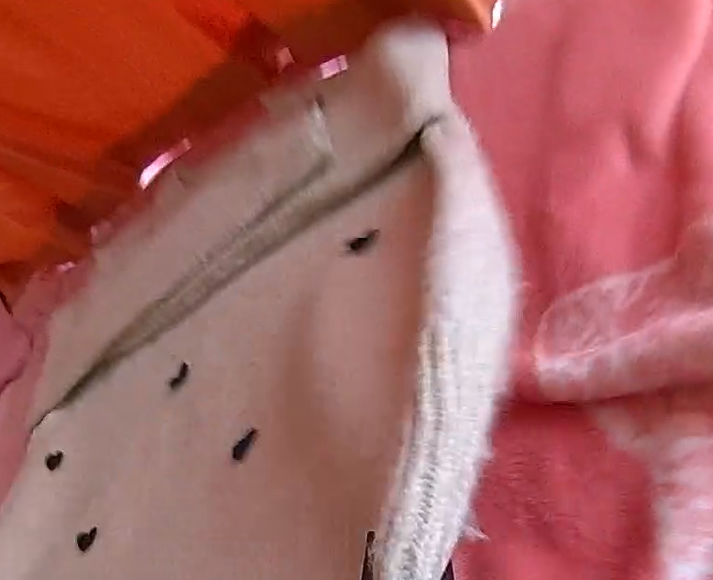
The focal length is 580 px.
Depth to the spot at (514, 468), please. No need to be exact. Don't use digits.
Nineteen centimetres.
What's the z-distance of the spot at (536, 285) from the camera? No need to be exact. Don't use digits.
Twenty-four centimetres.
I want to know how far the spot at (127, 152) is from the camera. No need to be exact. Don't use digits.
Sixty-eight centimetres.
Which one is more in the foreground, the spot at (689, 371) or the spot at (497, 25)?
The spot at (689, 371).
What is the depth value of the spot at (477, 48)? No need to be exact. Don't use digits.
Forty-two centimetres.
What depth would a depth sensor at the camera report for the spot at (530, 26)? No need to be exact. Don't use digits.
Forty centimetres.
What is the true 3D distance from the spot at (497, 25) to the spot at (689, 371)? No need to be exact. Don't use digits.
Thirty-six centimetres.
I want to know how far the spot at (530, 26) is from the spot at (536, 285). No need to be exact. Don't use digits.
Twenty-six centimetres.
